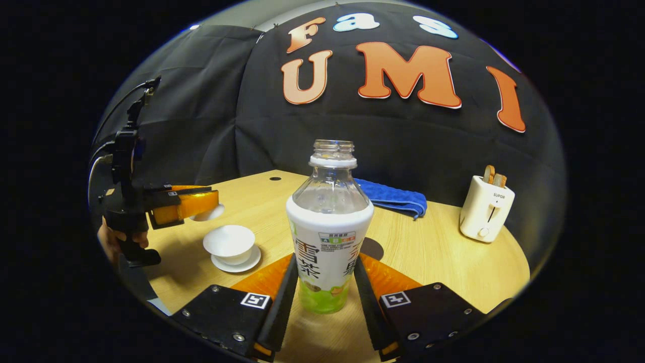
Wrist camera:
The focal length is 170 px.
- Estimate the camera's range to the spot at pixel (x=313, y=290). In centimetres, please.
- 11.6 centimetres or so.
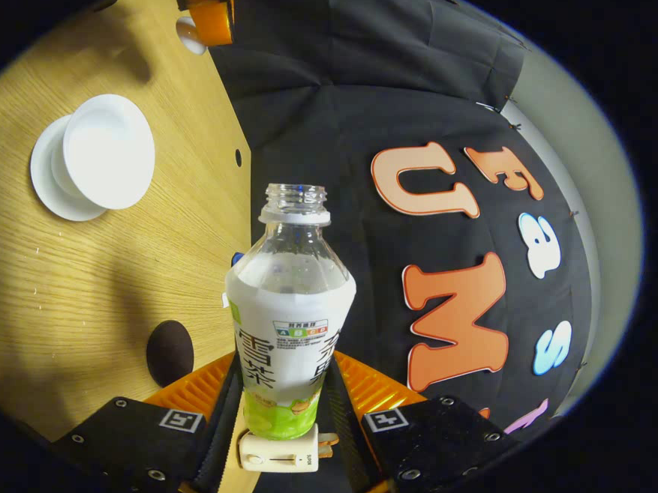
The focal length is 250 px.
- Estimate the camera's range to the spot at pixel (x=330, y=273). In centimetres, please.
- 9.8 centimetres or so.
